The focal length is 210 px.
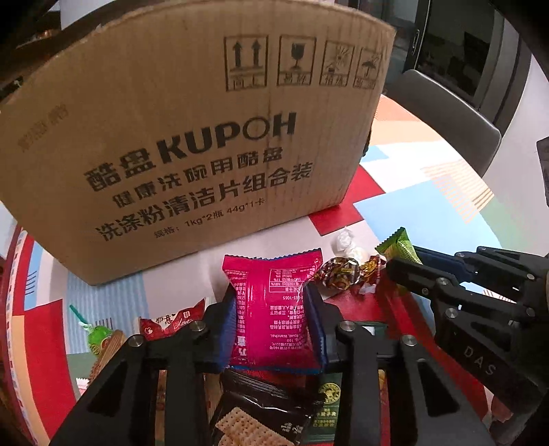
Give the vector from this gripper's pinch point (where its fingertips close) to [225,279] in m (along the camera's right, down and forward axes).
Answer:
(-0.032, -0.002, 0.013)

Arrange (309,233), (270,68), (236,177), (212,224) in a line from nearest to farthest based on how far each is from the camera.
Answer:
(270,68) → (236,177) → (212,224) → (309,233)

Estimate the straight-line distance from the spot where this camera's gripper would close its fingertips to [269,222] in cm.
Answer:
5.0

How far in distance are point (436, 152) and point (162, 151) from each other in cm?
40.5

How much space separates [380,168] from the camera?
221mm

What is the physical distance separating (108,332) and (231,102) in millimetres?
156

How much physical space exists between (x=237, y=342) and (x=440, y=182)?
312mm

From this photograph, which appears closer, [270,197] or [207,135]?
[207,135]

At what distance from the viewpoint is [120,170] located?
0.236 feet

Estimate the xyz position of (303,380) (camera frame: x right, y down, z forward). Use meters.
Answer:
(0.019, 0.088, 0.103)

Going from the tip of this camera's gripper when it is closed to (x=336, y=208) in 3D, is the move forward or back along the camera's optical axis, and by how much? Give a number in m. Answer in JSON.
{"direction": "forward", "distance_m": 0.052}

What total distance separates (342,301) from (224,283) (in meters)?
0.084

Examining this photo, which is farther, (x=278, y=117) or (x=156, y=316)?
(x=156, y=316)

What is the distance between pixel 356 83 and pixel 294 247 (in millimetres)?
120

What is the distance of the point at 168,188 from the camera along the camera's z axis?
0.093m

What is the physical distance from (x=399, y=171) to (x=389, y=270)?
0.160 meters

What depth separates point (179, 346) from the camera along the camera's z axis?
64 millimetres

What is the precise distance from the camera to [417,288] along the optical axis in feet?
0.338

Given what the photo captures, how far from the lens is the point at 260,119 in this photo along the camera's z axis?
3.28 inches

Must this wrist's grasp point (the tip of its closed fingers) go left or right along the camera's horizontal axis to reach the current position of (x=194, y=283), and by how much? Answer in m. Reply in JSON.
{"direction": "left", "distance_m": 0.055}

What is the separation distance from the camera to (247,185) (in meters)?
0.114

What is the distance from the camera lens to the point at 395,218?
0.180m

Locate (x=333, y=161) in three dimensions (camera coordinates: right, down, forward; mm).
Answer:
(39, -46, 126)

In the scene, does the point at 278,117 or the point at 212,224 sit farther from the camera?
the point at 212,224

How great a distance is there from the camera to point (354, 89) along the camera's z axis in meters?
0.084

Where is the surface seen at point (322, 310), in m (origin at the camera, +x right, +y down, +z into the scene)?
(0.023, 0.035, 0.089)

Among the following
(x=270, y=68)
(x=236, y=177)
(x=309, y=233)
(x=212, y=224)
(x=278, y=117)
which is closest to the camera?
(x=270, y=68)
